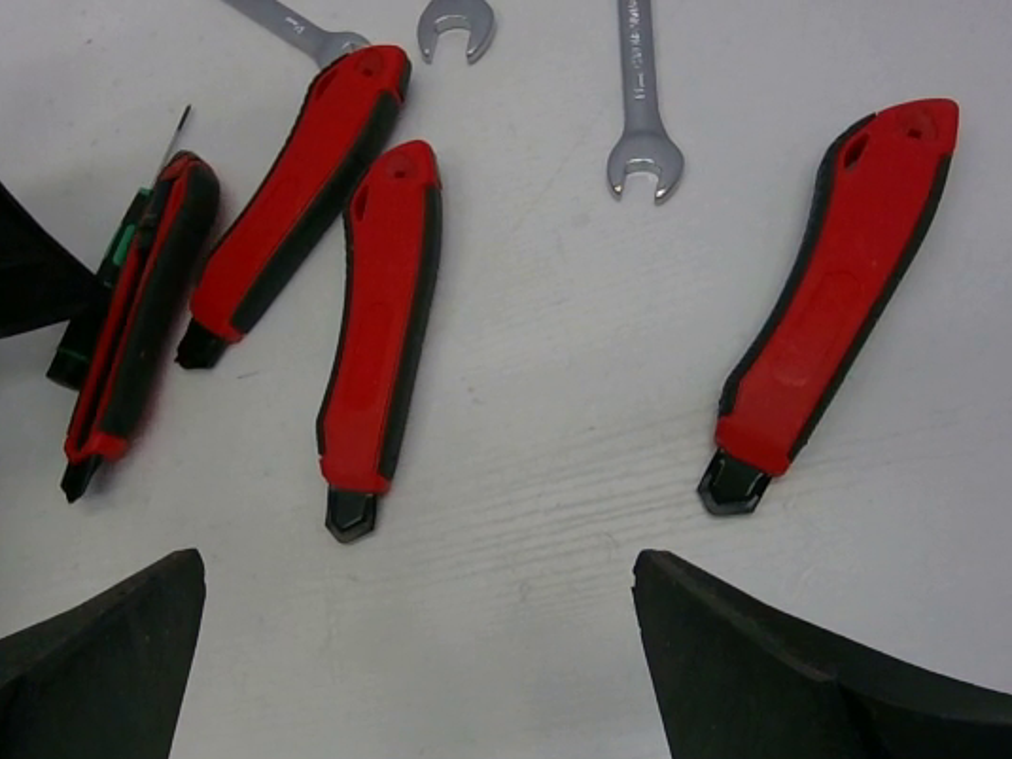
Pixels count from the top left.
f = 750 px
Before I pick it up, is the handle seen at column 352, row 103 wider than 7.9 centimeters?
Nope.
